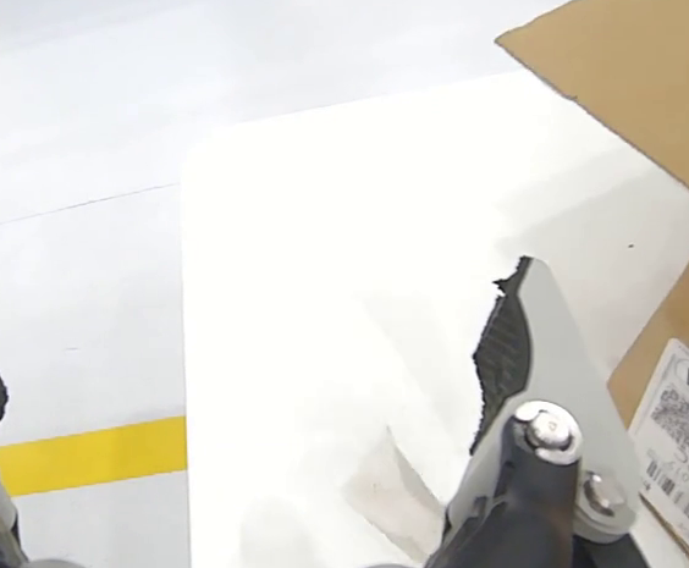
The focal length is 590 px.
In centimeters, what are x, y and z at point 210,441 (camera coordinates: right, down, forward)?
(-7.5, 9.0, 33.4)

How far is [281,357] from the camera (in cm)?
36.4

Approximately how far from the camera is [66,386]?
1051mm

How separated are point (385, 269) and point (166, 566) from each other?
2.380 ft

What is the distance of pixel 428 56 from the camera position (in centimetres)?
157.2

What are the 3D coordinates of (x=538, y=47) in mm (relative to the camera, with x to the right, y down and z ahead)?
(82, -101, 262)

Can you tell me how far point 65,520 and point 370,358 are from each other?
80.7 cm

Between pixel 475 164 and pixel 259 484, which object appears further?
pixel 475 164

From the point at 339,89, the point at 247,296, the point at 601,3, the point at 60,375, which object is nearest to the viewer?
the point at 601,3

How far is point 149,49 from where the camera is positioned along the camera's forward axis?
65.80 inches

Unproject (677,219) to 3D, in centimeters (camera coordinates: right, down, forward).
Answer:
(21.1, -4.3, 41.9)

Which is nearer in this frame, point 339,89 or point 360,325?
point 360,325

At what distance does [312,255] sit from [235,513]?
0.174 meters

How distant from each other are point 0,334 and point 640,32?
120.8 centimetres

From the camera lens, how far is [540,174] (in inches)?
17.43

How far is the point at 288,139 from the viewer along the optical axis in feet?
1.553

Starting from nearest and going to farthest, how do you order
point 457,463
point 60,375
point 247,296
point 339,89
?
1. point 457,463
2. point 247,296
3. point 60,375
4. point 339,89

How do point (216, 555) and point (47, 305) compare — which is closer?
point (216, 555)

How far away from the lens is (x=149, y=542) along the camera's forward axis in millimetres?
910

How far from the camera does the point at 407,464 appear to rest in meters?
0.327

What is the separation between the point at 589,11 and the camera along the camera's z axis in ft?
0.905

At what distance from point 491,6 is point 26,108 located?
136.9cm

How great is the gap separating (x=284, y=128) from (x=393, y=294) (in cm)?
18.2
